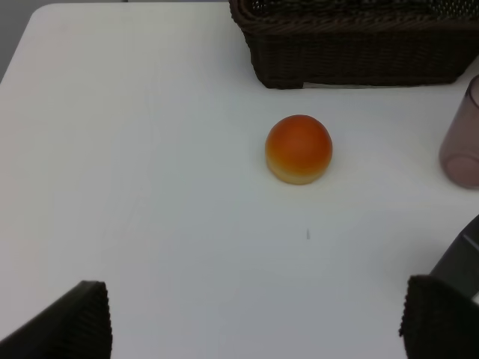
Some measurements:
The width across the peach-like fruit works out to 0.064 meters.
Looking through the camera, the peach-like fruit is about 0.423 meters away.
